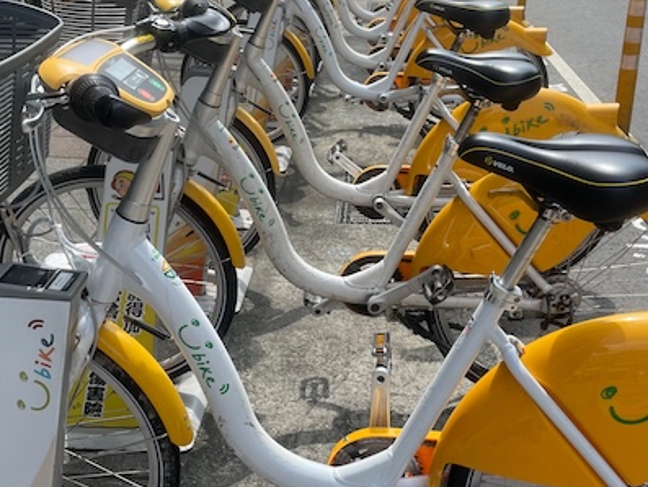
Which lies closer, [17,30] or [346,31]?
[17,30]

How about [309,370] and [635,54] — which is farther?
[635,54]

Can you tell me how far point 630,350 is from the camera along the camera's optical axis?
6.69 feet

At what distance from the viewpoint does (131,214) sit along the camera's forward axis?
2025 mm

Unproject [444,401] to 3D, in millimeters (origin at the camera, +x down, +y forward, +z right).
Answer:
(354, 2105, 272)

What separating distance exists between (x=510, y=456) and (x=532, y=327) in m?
1.94

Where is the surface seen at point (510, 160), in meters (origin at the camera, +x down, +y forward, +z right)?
(-0.18, 1.99, 0.40)

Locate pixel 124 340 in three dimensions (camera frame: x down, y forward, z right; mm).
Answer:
(223, 2173, -457)

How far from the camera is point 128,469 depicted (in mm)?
2912

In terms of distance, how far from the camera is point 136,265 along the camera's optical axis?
2.06 m

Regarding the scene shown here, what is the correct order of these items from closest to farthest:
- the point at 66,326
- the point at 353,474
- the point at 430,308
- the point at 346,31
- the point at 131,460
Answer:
the point at 66,326 → the point at 353,474 → the point at 131,460 → the point at 430,308 → the point at 346,31

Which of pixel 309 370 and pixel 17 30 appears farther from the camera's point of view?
pixel 309 370

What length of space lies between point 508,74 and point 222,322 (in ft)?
4.41

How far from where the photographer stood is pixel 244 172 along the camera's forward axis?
3134 mm

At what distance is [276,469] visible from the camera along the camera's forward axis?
90.2 inches

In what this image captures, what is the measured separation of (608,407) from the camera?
81.0 inches

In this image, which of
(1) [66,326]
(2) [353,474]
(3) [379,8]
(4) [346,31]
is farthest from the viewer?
(3) [379,8]

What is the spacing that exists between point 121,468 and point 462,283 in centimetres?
135

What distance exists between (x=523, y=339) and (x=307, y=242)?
138 cm

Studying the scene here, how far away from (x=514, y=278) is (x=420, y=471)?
1.90ft

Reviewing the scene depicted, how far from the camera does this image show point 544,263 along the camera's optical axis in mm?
3419

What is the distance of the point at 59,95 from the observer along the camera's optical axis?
1.83 m

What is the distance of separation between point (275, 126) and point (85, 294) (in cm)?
304
